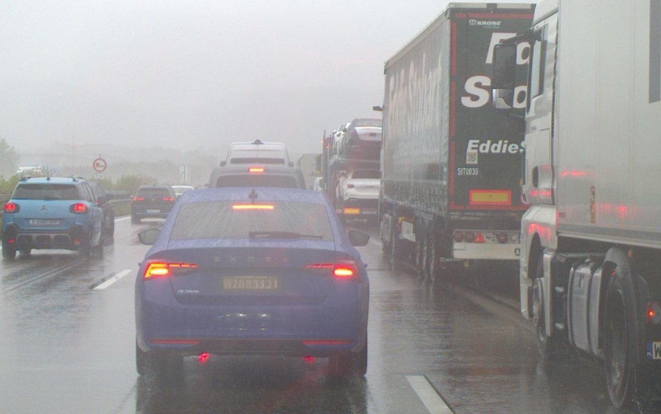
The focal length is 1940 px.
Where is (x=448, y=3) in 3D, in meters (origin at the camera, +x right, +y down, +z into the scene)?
(1.60, -2.73, 26.34)

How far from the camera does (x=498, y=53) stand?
86.6 ft

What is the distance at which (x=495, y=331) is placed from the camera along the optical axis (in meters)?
26.6

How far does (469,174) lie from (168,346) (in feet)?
43.0

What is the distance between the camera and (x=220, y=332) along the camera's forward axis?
13724mm

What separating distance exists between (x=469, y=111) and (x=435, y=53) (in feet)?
3.00

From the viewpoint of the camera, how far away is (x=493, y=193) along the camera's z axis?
26447 mm

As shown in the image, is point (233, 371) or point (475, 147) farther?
point (475, 147)

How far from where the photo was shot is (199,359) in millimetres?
13938

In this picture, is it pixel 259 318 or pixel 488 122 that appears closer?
pixel 259 318

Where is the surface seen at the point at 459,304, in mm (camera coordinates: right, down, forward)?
(1750, 1308, 26396)

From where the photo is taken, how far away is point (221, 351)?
13762mm

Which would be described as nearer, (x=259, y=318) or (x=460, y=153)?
(x=259, y=318)

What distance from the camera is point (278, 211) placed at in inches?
544

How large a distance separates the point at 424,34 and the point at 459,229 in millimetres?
2668

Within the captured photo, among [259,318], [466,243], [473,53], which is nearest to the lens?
[259,318]

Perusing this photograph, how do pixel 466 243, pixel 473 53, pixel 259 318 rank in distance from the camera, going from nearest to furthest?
pixel 259 318, pixel 473 53, pixel 466 243

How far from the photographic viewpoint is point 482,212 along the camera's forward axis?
26409 mm

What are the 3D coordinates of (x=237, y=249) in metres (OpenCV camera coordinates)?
(-0.66, 0.30, 13.76)

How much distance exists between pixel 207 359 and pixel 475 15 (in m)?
13.3

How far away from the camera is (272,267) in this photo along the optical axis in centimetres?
1379

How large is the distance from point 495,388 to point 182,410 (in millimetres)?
13251

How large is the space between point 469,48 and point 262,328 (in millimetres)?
12990
